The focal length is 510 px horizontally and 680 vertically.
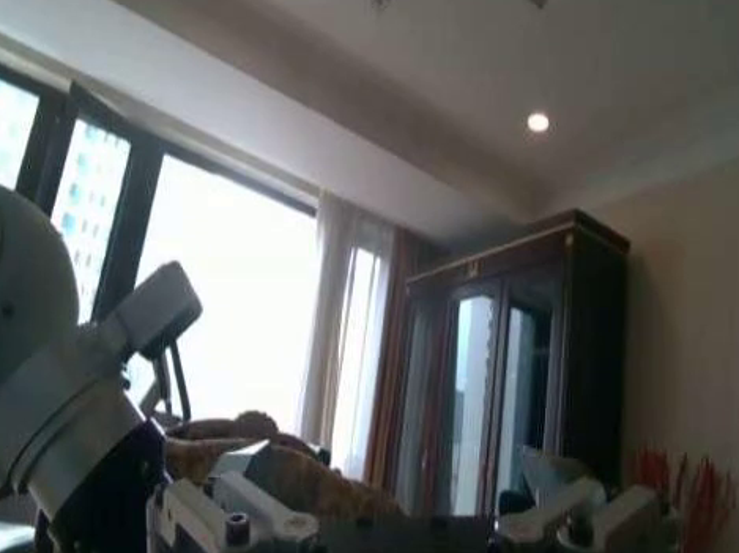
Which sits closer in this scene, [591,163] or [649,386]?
[649,386]

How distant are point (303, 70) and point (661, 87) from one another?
1724 mm

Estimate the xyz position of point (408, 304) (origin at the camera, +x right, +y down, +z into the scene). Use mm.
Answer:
(292, 156, 3770)

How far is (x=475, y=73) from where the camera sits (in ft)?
8.500

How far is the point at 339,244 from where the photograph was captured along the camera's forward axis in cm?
373.3

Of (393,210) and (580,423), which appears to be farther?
(393,210)

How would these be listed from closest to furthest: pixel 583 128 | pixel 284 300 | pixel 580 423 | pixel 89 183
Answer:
pixel 580 423 < pixel 583 128 < pixel 89 183 < pixel 284 300

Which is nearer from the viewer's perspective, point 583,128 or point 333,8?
point 333,8

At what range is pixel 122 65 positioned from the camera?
2.746 metres

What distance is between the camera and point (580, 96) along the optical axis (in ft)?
8.427

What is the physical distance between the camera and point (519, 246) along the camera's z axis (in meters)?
2.764

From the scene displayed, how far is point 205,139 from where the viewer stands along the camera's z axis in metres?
3.514

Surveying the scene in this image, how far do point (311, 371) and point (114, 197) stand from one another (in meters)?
1.537

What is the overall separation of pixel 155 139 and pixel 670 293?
10.269 ft

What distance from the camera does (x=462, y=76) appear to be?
2639mm

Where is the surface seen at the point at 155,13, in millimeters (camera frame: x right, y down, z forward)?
(-982, -905, 2356)

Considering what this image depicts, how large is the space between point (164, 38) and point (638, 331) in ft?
8.291

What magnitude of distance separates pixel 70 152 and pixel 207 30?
4.419 feet

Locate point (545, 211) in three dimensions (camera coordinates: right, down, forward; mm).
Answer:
(1130, -309, 3292)

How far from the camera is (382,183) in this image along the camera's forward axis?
3.256 meters

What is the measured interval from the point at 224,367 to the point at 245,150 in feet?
3.608

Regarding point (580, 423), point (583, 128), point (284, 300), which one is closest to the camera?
point (580, 423)

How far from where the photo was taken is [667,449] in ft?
7.430
